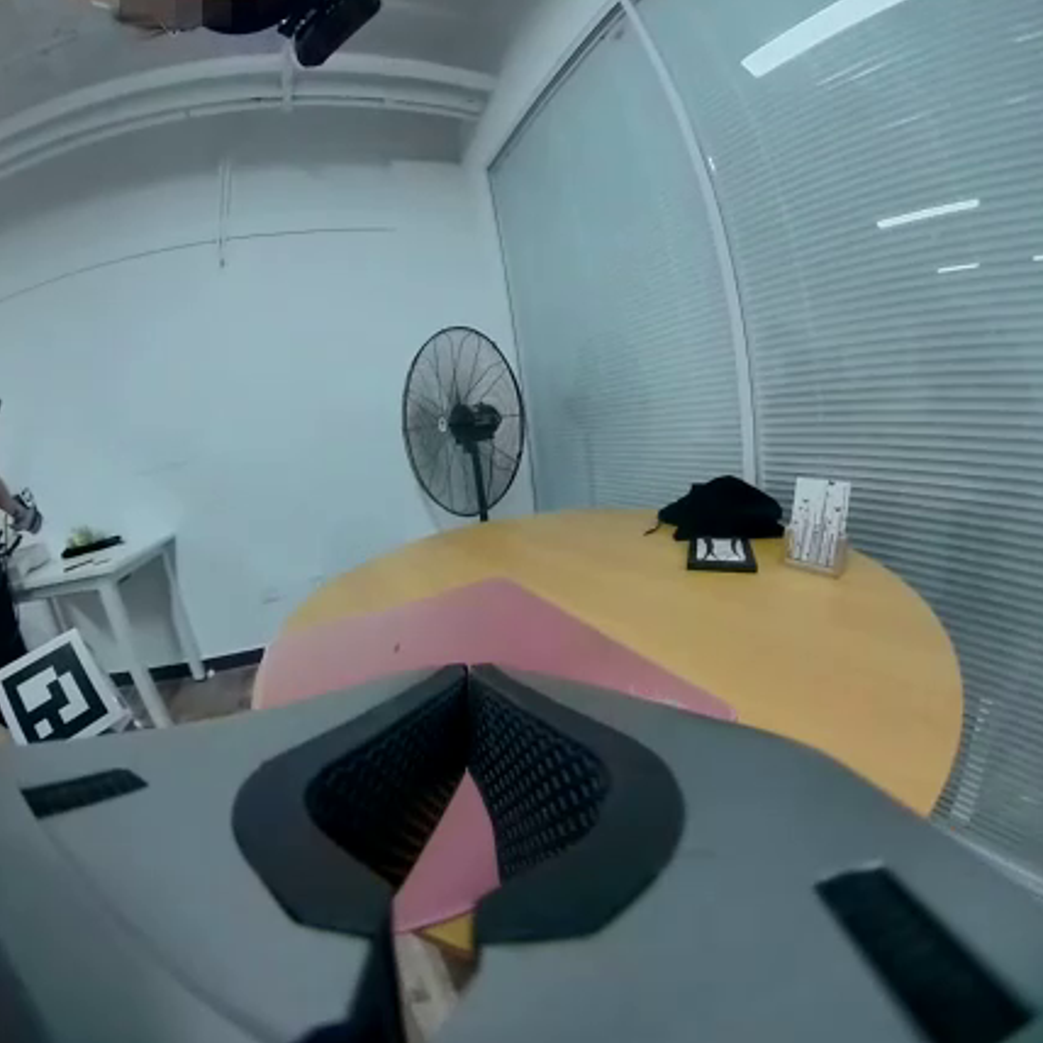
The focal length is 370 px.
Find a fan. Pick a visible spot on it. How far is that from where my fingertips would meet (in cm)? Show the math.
Where the fingertips would meet: pixel (456, 659), depth ≈ 10.7 cm
Fan: pixel (464, 417), depth ≈ 141.4 cm
Ahead = object depth − fingertip depth = 141.4 − 10.7 = 130.7 cm
Right of the fingertips ≈ -5.0 cm
Down from the fingertips ≈ -31.8 cm
Total distance = √(ahead² + right² + down²) = √(130.7² + (-5.0)² + (-31.8)²) = 134.6 cm
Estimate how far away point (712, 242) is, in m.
0.715
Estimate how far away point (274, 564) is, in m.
1.531
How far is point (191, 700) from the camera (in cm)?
122.1
